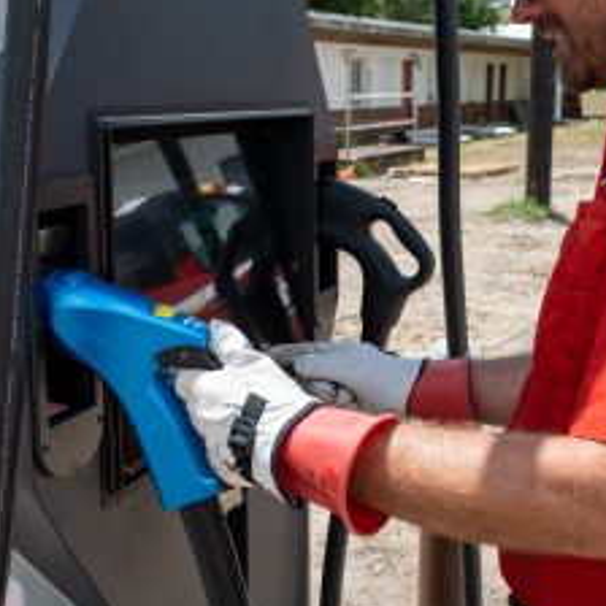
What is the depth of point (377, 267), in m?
1.870
